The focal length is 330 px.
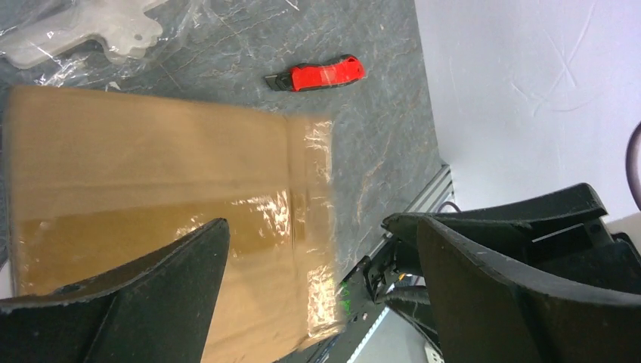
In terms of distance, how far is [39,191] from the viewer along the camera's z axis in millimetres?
155

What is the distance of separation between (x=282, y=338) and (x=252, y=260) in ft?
0.229

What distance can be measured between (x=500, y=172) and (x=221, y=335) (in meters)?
0.700

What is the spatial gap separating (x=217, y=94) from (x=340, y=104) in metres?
0.197

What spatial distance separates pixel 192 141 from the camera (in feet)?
0.666

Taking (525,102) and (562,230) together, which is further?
(525,102)

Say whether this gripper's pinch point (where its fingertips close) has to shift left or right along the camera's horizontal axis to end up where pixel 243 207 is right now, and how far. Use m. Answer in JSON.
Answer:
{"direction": "left", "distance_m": 0.055}

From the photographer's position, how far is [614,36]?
520 millimetres

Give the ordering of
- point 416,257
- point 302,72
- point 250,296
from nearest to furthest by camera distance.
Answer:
point 250,296, point 302,72, point 416,257

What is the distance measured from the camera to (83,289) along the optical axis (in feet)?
0.238

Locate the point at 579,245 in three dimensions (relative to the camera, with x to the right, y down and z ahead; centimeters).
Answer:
(15.2, 3.8, 19.4)

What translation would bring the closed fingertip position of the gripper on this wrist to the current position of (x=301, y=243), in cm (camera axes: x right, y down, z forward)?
(-1.8, 3.1, 11.3)

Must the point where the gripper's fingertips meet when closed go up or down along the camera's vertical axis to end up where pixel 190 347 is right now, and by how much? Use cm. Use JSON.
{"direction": "down", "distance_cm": 3.5}

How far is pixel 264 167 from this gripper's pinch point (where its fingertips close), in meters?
0.104

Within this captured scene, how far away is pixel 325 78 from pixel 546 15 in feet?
1.428

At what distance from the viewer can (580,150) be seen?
619mm

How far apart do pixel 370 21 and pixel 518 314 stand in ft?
1.753

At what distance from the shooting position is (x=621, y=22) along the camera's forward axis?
0.509 metres

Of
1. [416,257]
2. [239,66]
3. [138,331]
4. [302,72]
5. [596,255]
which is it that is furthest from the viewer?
[416,257]

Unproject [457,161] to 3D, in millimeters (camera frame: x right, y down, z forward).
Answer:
(314, -50, 776)

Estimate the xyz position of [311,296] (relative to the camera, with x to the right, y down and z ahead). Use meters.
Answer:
(-0.012, 0.094, 0.269)

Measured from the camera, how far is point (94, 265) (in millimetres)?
166

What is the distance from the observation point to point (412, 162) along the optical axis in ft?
2.120

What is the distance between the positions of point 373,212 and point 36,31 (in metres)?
0.451

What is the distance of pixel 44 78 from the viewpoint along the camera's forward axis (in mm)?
223

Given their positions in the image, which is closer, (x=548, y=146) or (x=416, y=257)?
(x=416, y=257)

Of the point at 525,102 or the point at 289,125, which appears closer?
the point at 289,125
